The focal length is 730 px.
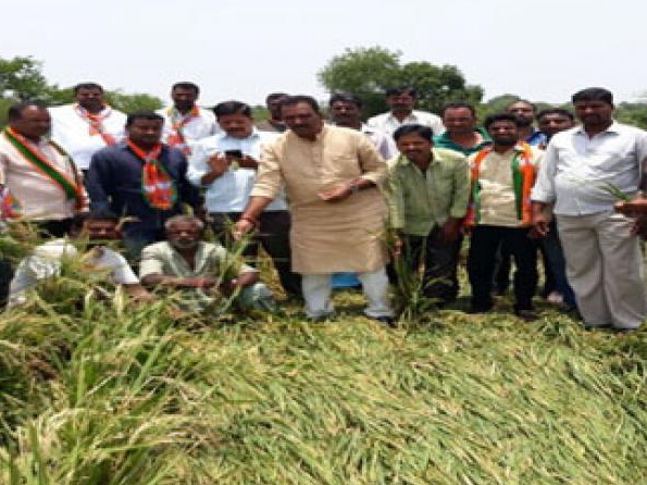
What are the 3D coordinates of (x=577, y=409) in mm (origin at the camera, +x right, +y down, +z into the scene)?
(1121, 734, 3163)

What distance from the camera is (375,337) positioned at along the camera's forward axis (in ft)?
13.4

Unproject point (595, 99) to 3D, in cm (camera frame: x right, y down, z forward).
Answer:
(159, -83, 415)

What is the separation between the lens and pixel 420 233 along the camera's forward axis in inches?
182

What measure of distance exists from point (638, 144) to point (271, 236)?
2446 millimetres

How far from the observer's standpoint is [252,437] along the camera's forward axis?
9.69 ft

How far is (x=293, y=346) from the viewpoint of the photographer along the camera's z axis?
3.95 metres

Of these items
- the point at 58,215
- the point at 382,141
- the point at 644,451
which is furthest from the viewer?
the point at 382,141

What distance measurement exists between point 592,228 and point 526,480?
6.83ft

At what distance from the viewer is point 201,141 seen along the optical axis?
5.31 meters

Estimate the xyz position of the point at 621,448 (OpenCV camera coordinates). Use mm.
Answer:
(1209, 836, 2906)

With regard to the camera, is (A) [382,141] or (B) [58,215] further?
(A) [382,141]

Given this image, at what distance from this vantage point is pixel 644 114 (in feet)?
120

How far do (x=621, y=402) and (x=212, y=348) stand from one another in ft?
6.34

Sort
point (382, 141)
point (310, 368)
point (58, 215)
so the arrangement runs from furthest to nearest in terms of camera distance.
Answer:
point (382, 141) > point (58, 215) > point (310, 368)

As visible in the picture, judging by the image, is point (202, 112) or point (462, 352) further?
point (202, 112)

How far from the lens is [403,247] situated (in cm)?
464

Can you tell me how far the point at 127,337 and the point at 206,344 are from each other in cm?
56

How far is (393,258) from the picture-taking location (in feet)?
14.7

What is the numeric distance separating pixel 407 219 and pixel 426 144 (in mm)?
492

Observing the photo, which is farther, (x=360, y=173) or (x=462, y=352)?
(x=360, y=173)

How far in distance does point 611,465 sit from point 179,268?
8.55 feet

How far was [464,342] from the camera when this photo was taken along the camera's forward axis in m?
3.94
